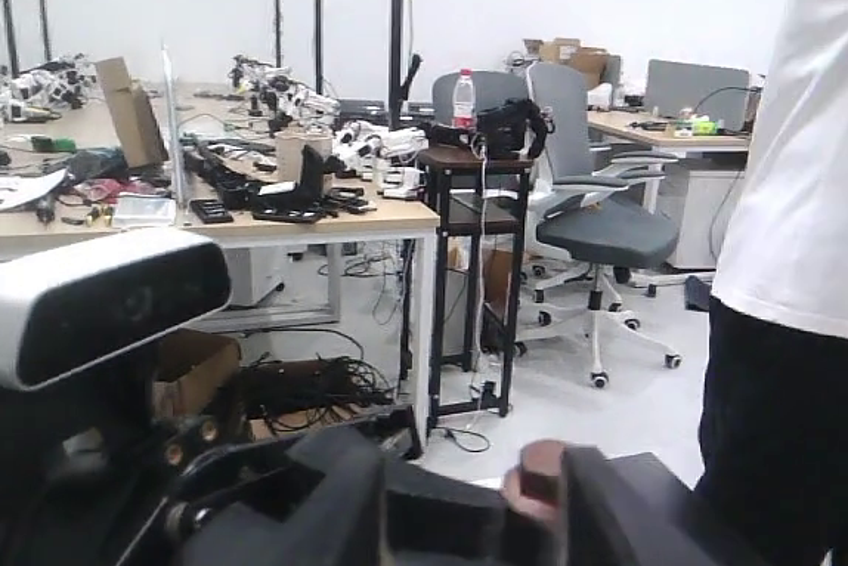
Q: From the white cloth at (x=835, y=241), in which camera directions and by how much does the brown cardboard box at (x=129, y=105) lie? Left/right, up/down, forward/back please. (Unit: inches) Count right and up and forward as positive. Return JSON.
A: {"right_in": -47.7, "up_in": 17.9, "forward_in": 49.0}
Q: Would the brown cardboard box at (x=129, y=105) be narrow enough for fingers opened to 3.1 in? Return JSON.
A: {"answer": false}
